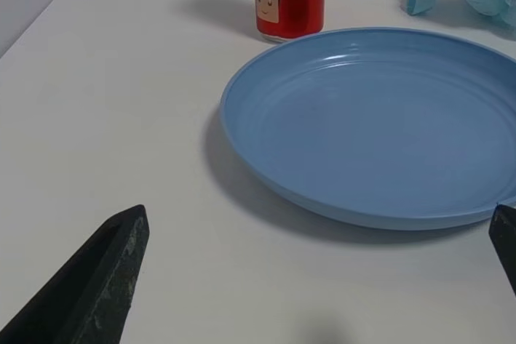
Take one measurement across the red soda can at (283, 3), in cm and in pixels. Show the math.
Real size ≈ 5.5 cm
Edge pixels: (255, 3), (324, 3)
Apparent size = 324 - 255 = 69 px
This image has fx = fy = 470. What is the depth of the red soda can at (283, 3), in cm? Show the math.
Depth = focal length × real size / apparent size = 470 × 5.5 / 69 = 37.5 cm
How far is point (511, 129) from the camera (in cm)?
28.4
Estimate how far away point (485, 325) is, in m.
0.197
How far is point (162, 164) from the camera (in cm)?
28.4
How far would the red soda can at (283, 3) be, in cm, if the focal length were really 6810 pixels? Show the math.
Depth = focal length × real size / apparent size = 6810 × 5.5 / 69 = 542.8 cm
